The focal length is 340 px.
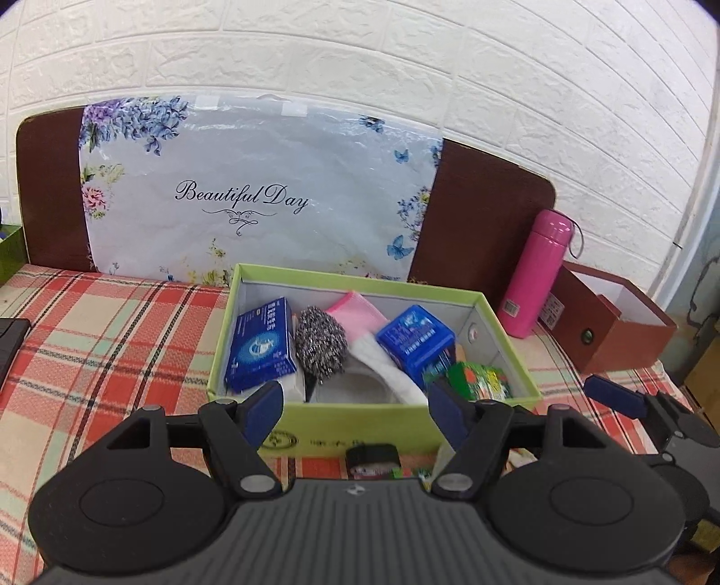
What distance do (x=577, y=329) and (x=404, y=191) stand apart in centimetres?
34.3

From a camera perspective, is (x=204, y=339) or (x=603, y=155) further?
(x=603, y=155)

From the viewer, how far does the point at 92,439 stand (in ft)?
0.700

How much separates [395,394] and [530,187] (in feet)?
1.201

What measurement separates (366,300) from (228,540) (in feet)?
1.033

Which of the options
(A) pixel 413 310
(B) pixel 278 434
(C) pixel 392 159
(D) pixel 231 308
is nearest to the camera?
(B) pixel 278 434

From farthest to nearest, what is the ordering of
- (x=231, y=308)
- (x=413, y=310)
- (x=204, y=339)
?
(x=204, y=339) > (x=413, y=310) > (x=231, y=308)

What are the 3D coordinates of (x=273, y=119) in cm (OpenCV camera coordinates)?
(-9.5, -21.4, 33.8)

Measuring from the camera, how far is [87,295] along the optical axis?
354mm

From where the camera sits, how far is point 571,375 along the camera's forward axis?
1.386 ft

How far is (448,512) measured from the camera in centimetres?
5.2

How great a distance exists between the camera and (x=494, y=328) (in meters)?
0.347

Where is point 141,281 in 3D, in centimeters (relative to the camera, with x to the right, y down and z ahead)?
(-30.8, -3.3, 41.2)

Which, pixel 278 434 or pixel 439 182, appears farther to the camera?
pixel 439 182

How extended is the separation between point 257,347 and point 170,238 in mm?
244

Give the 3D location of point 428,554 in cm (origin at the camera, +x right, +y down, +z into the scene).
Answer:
(1.2, 4.0, 4.2)

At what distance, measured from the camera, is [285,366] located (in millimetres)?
253

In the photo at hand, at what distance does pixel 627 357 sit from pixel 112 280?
0.837 metres

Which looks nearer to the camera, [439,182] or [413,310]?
[413,310]

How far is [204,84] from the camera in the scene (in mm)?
315

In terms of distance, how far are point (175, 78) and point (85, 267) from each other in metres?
0.317

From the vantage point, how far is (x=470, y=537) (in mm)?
45

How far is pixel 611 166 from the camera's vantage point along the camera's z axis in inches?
16.81
